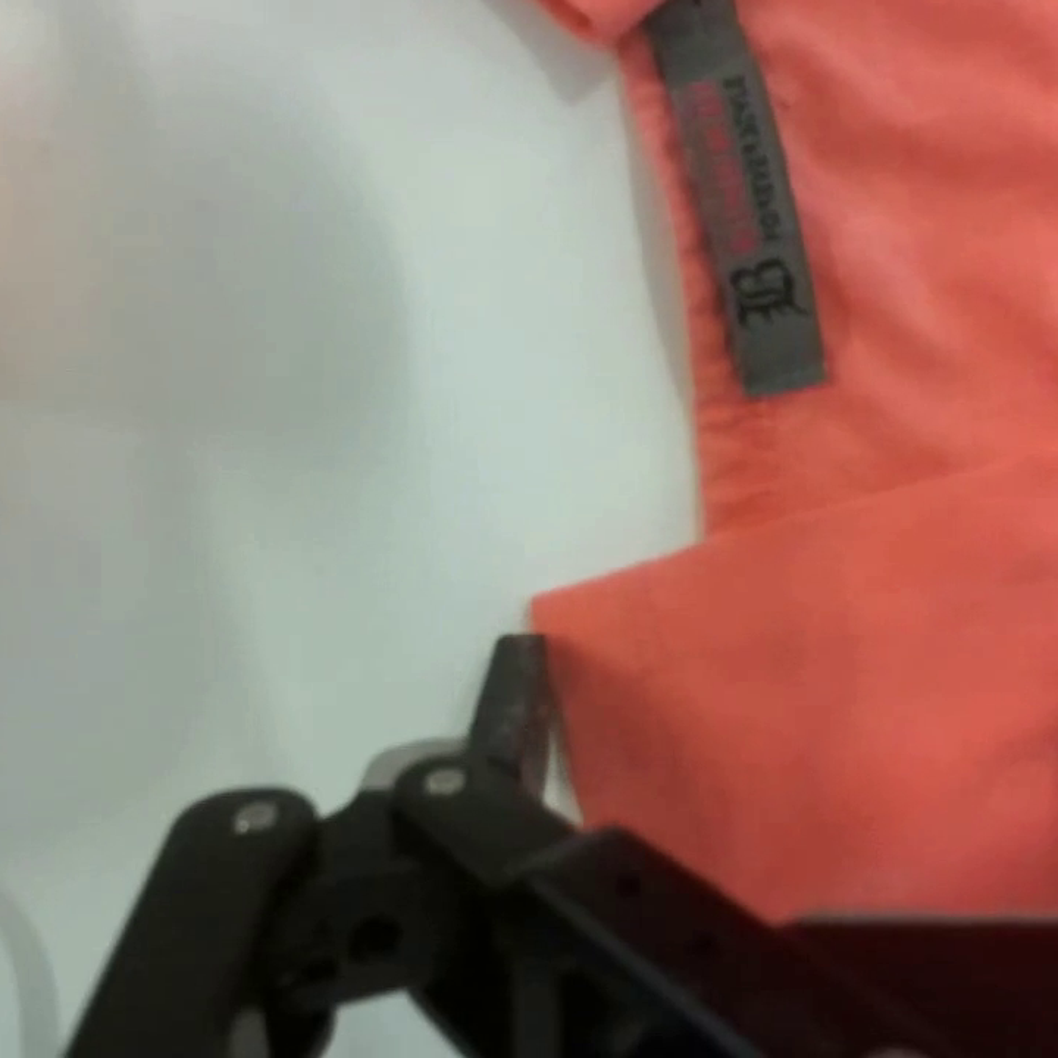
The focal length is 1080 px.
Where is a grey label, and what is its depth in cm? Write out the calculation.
Position in the image: (732, 159)
Endpoints: (696, 205), (787, 180)
Span in pixels = sqrt((787 - 696)^2 + (205 - 180)^2) = 94 px
True span: about 1.3 cm
Depth = focal length * true span / span in pixels = 1080 * 1.3 / 94 = 14.9 cm
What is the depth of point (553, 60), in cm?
16.1
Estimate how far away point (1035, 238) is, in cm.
16.1
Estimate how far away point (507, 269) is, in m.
0.16
